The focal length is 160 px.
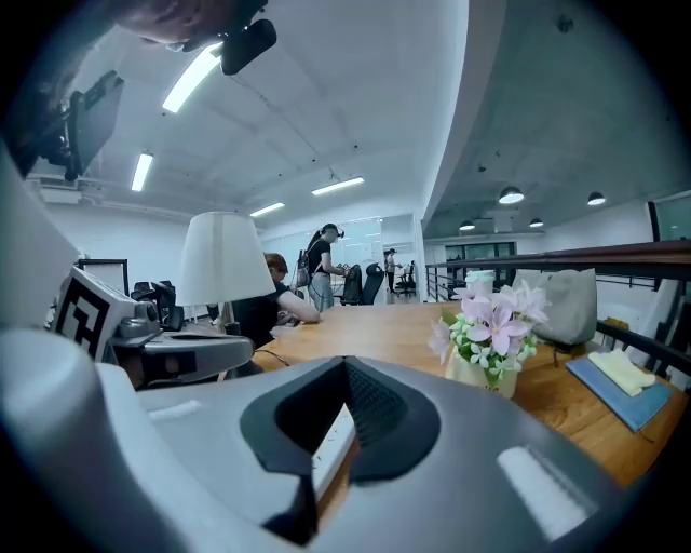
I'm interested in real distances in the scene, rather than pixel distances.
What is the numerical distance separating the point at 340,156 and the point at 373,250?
241.3 cm

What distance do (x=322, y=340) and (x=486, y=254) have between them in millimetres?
6332

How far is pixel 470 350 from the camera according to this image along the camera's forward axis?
0.188 meters

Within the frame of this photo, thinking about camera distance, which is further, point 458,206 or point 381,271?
point 458,206

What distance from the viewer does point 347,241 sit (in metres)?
4.320

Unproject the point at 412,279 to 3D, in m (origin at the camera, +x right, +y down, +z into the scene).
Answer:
(2.193, 0.098, 5.115)

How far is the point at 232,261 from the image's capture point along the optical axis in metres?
0.250

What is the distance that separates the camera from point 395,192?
12.829 feet

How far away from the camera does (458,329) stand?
18.4 centimetres

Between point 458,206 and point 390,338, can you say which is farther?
point 458,206

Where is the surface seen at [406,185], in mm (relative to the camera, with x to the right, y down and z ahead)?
(1581, -2385, 3801)

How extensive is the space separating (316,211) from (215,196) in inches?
123.69

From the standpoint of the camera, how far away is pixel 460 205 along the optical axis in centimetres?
461.8

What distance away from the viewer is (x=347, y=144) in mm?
2886

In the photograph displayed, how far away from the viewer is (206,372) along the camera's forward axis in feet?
0.343

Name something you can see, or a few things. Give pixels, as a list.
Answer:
- strip (333,439)

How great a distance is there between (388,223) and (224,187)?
15.637ft

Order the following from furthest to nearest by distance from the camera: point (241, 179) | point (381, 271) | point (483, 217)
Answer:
1. point (483, 217)
2. point (241, 179)
3. point (381, 271)
